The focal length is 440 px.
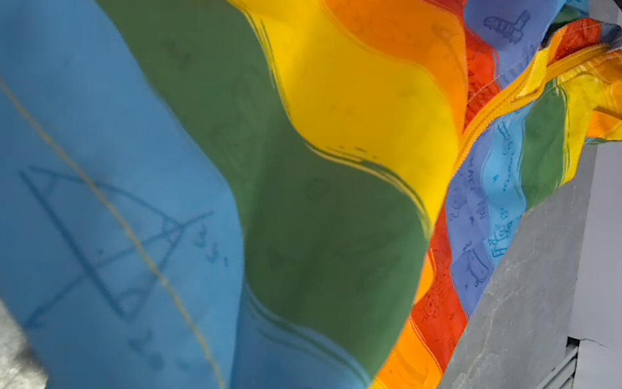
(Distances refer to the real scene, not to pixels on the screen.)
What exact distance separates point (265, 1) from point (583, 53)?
326mm

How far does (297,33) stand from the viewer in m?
0.151

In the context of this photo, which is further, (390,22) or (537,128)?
(537,128)

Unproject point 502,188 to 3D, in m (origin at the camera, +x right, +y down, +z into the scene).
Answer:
(0.133, -0.003, 0.350)

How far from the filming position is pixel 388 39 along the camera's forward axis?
169 millimetres

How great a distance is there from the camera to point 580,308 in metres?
0.731

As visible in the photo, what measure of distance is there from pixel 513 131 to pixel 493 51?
0.131 metres

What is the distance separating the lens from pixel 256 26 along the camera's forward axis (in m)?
0.136

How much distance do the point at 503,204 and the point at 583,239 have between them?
0.402 m

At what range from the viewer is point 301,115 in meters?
0.136

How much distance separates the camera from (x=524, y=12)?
24.2 cm

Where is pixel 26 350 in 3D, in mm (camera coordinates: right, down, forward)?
(-93, 48, 127)

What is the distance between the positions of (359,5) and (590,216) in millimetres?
655

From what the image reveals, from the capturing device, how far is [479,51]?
22.0cm

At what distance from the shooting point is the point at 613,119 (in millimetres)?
403
